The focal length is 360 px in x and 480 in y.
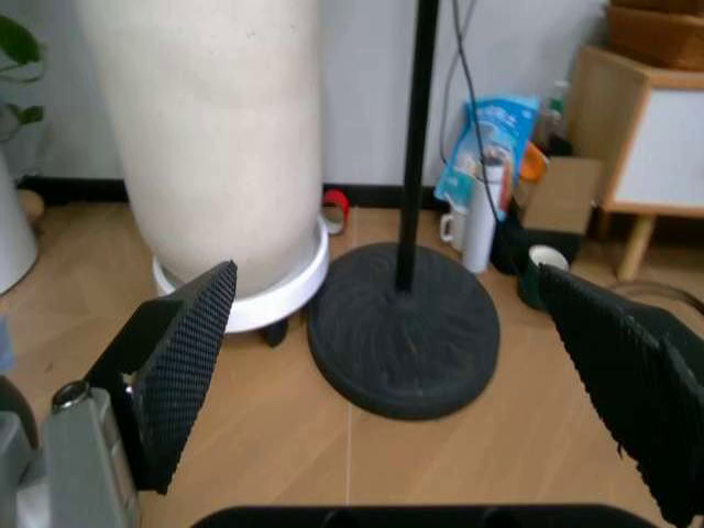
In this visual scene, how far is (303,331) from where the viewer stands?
80.2cm

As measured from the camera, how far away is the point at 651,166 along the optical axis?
76.7cm

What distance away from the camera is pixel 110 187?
3.840 ft

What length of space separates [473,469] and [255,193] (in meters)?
0.51

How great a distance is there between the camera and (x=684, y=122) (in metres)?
0.73

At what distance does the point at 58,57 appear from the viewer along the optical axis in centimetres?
102.0

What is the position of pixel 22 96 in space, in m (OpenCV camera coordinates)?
(-0.981, -0.383, 1.066)

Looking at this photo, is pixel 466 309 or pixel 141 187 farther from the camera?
pixel 466 309

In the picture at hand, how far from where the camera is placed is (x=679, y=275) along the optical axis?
93.6cm

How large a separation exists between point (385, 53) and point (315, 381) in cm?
69.6

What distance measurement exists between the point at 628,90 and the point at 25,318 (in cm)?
140.1

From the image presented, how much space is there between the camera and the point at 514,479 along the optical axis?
0.58 m

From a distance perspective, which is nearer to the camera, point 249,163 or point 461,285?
point 249,163

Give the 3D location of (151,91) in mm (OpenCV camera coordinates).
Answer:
(-289, -191, 519)

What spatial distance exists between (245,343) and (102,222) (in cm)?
67.7

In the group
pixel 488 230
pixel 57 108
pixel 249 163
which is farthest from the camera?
pixel 57 108

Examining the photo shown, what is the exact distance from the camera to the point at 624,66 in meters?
0.77

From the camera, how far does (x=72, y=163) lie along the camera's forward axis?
1.15 metres

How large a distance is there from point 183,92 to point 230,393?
0.41 meters

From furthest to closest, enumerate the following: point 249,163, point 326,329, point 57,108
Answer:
1. point 57,108
2. point 326,329
3. point 249,163

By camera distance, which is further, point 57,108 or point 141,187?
point 57,108

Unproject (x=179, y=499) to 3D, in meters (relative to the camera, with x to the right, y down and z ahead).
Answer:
(-0.265, 0.275, 0.556)

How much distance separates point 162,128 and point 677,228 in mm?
1411
